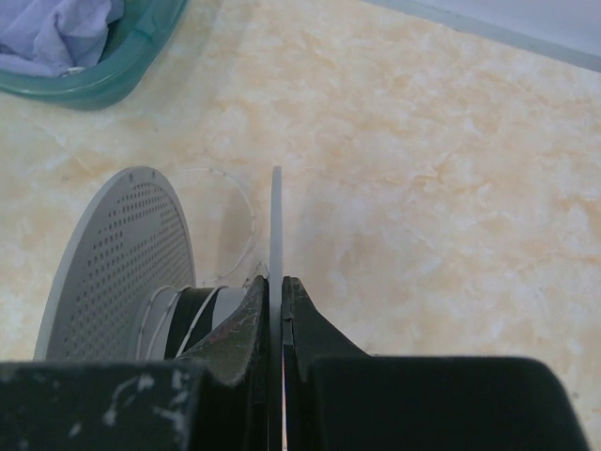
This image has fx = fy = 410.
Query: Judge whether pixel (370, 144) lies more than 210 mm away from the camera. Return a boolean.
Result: true
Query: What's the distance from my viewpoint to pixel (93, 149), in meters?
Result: 0.361 m
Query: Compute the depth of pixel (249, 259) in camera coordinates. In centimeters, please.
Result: 35.9 cm
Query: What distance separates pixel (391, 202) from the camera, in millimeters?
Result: 385 mm
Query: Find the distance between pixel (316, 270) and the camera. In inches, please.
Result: 14.3 in
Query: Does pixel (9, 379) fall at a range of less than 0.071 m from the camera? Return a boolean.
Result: true
